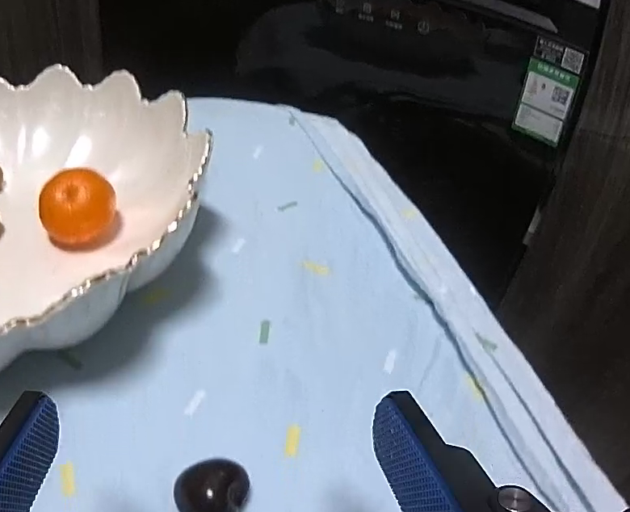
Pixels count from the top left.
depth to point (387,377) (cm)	23.5
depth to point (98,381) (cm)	21.0
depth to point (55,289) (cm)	24.2
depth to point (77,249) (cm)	26.8
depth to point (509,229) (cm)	45.4
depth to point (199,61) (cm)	54.7
